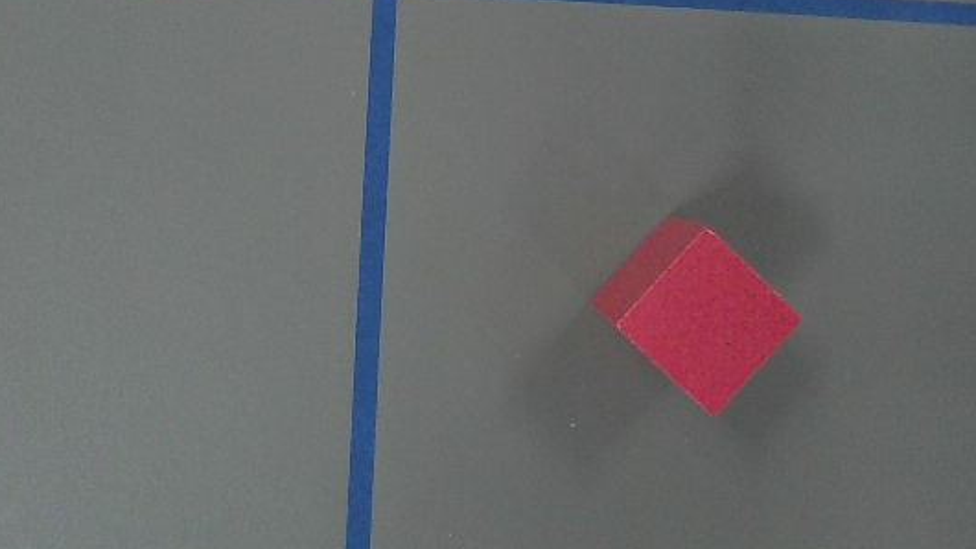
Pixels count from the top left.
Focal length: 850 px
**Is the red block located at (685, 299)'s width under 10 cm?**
yes

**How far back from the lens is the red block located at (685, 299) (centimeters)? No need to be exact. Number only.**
31

